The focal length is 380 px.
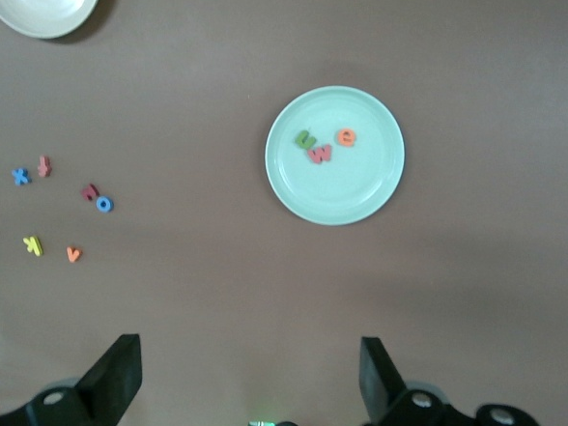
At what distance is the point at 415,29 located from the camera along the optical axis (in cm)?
51.0

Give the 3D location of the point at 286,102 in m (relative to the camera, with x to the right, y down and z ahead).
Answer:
(0.003, -0.163, 0.552)

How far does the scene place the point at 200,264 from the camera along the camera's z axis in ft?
2.069

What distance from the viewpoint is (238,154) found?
0.578m

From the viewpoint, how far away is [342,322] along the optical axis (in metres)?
0.626

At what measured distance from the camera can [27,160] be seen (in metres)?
0.620

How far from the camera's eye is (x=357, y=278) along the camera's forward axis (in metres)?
0.604

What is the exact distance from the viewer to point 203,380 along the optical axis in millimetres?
687

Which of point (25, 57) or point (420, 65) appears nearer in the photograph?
point (420, 65)

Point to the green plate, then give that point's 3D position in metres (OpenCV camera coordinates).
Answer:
(344,184), at (0.091, -0.044, 0.566)

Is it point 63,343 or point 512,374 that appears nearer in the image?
point 512,374

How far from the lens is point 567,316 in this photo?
0.581 metres

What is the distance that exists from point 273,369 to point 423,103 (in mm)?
502

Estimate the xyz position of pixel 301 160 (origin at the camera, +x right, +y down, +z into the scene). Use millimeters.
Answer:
(27, -79, 564)

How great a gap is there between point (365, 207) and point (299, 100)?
18.3 cm

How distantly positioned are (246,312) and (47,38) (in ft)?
1.742

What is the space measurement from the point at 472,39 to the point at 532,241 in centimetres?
30.6

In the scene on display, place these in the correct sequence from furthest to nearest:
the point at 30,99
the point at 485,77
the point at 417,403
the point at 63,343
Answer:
the point at 63,343 > the point at 30,99 > the point at 485,77 > the point at 417,403
